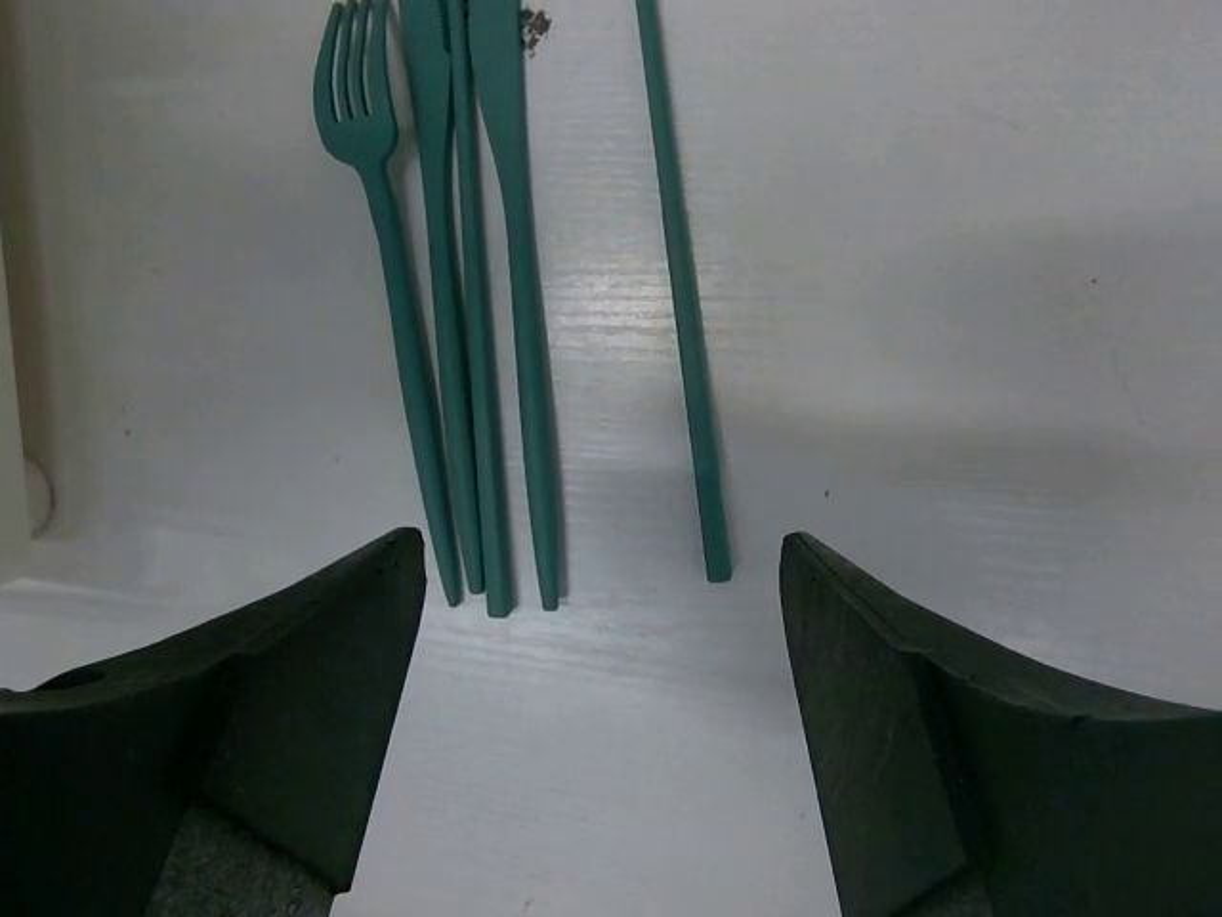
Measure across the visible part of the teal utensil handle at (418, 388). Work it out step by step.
Real span ≈ 12.8 cm
Edges: (378, 172), (458, 602)
Span in the image = √((458 - 378)² + (602 - 172)²) = 437 px
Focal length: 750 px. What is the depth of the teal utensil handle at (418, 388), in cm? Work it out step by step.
Distance from the camera = focal length × real span / span in the image = 750 × 12.8 / 437 = 22.0 cm
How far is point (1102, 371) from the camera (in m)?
0.185
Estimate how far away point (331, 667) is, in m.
0.104
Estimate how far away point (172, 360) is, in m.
0.241
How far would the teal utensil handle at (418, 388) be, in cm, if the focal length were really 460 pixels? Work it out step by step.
Distance from the camera = focal length × real span / span in the image = 460 × 12.8 / 437 = 13.5 cm
